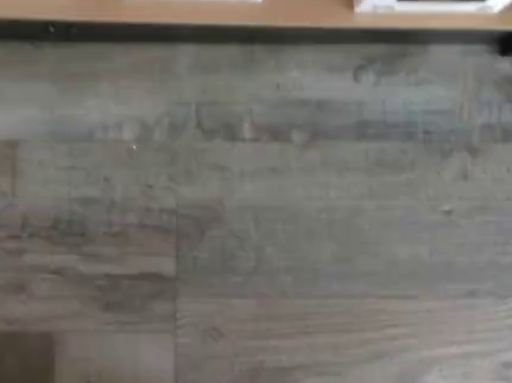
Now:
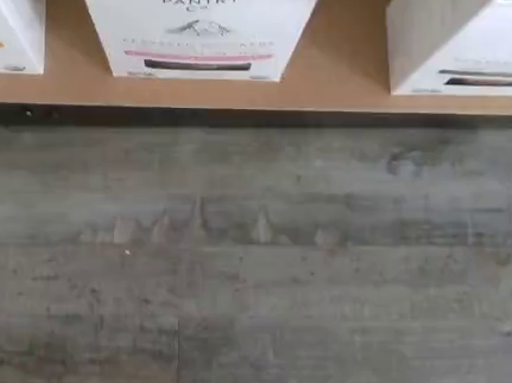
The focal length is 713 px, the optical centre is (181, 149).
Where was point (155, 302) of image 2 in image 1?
[157, 188]
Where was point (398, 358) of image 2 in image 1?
[356, 231]
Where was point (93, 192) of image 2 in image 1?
[105, 98]
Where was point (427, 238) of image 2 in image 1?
[383, 135]
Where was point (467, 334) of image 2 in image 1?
[413, 212]
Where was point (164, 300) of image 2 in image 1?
[165, 186]
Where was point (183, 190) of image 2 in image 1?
[181, 96]
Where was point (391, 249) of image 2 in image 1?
[353, 144]
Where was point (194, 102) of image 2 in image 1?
[190, 18]
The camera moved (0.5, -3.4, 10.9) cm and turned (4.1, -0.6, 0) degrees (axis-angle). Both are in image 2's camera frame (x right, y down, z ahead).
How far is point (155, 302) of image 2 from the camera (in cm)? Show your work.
In image 1: (157, 188)
Lens distortion: small
Without the rotation = (157, 188) rotated by (-4.1, 0.6, 0) degrees = (164, 239)
Shift in y = 239 − 302 = -63 px
Pixels from centre = 239 − 149 = 90 px
Depth = (focal length × move down − pixels from centre × move ahead) / shift = (713 × (-3.4) − 90 × 10.9) / (-63) = (-2424.2 − 981) / (-63) = -3405.2 / (-63) = 54.1 cm
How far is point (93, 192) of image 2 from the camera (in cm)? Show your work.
In image 1: (105, 98)
Lens distortion: small
Without the rotation = (105, 98) rotated by (-4.1, 0.6, 0) degrees = (113, 149)
Shift in y = 149 − 192 = -43 px
Pixels from centre = 149 − 149 = 0 px
Depth = (focal length × move down − pixels from centre × move ahead) / shift = (713 × (-3.4) − 0 × 10.9) / (-43) = (-2424.2 − 0) / (-43) = -2424.2 / (-43) = 56.4 cm
